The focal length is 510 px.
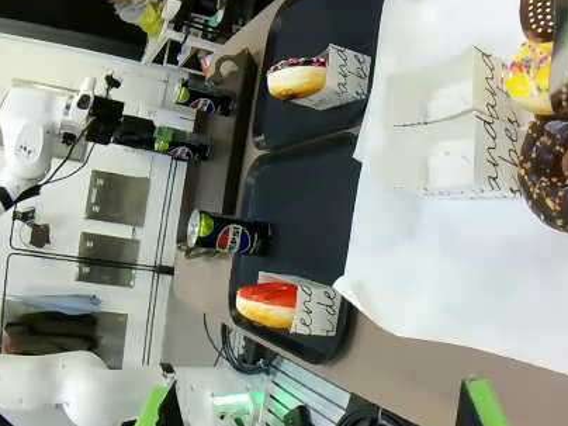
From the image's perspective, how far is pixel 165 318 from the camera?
12.571 feet

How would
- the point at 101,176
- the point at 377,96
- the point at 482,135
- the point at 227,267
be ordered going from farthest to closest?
1. the point at 101,176
2. the point at 227,267
3. the point at 377,96
4. the point at 482,135

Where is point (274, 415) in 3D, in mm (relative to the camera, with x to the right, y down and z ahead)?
(-18, 377, 907)

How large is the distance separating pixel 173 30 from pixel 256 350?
2.107m

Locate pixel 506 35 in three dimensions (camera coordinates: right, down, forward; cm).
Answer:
(17.4, -14.2, 36.3)

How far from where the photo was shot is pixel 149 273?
3.763 metres

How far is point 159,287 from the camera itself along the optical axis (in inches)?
148.98

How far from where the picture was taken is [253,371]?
96.6 centimetres

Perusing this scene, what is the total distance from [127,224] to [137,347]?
955 millimetres

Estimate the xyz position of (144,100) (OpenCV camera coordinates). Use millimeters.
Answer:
(-1063, -865, 3758)

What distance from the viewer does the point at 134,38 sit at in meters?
3.726

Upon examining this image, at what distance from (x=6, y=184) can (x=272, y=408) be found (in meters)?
0.664

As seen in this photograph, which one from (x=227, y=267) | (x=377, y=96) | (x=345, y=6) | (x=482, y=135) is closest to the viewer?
(x=482, y=135)

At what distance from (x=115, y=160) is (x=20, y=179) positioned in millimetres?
2880

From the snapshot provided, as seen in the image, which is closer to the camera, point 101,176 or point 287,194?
point 287,194

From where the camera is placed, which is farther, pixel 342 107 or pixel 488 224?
pixel 342 107

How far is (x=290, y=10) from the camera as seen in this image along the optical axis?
76.9 cm

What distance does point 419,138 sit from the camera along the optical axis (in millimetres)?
406

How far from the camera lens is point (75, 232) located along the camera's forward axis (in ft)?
11.724

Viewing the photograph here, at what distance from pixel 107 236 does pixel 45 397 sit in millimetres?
2896

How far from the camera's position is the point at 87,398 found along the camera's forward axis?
2.986 ft

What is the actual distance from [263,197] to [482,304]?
16.82 inches

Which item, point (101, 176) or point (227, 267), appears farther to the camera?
point (101, 176)
